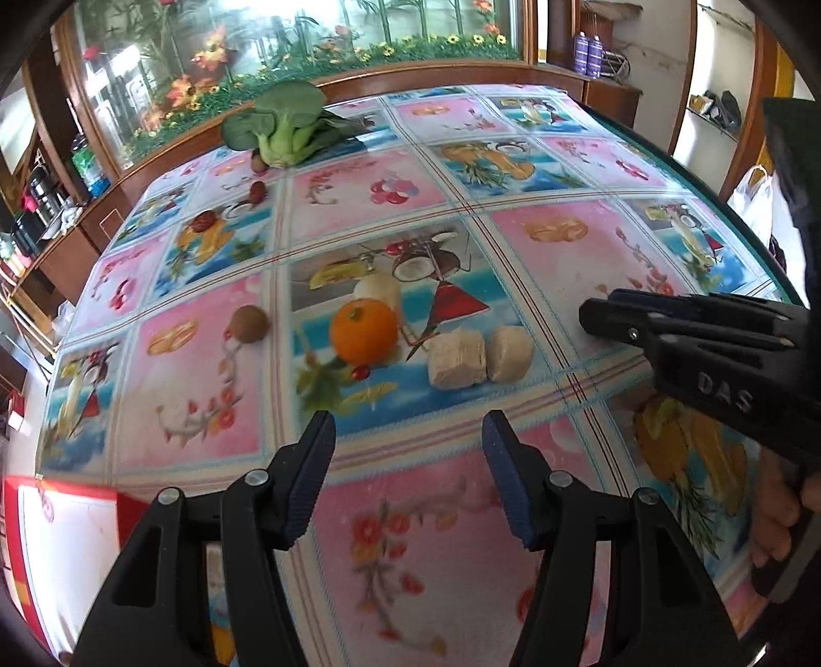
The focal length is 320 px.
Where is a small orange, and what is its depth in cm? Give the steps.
Pixel: (363, 332)
Edge pixels: (329, 332), (397, 332)
Apparent size = 397 − 329 = 68 px
Physical size ≈ 3.2 cm
Depth = focal length × physical size ÷ apparent size = 320 × 3.2 ÷ 68 = 15.1 cm
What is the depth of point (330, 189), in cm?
25.8
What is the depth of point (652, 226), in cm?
20.2
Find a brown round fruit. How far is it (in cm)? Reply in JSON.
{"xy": [249, 325], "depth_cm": 16.0}
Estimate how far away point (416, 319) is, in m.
0.169
